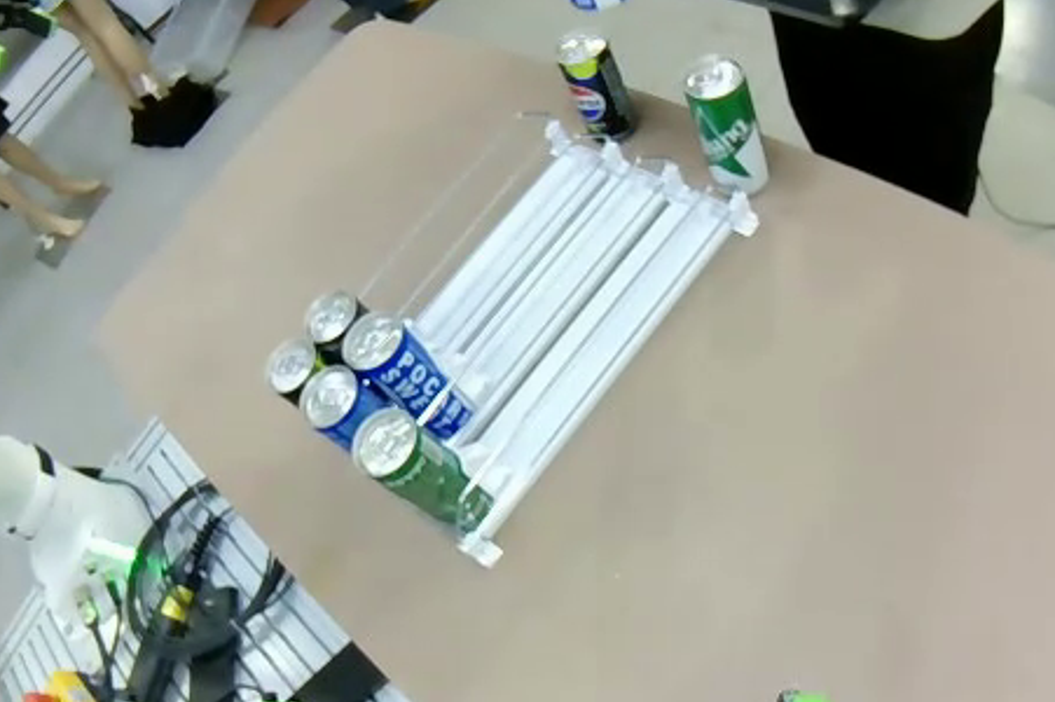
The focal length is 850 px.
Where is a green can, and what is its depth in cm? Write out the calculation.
Location: (396, 450)
Edge pixels: (405, 497), (441, 446)
Apparent size = √((441 − 405)² + (497 − 446)²) = 62 px
Real size ≈ 4.5 cm
Depth = focal length × real size ÷ apparent size = 850 × 4.5 ÷ 62 = 61.7 cm
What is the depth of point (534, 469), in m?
0.696
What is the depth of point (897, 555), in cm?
57.3
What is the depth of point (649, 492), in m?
0.660
